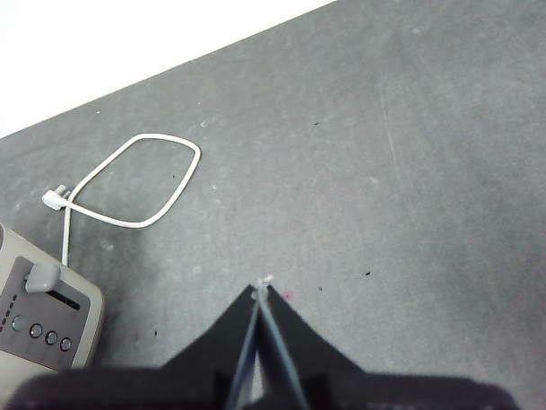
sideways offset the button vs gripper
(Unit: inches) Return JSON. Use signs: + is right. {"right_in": -8.4}
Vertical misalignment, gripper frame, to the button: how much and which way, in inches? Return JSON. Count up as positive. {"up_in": -6.5}
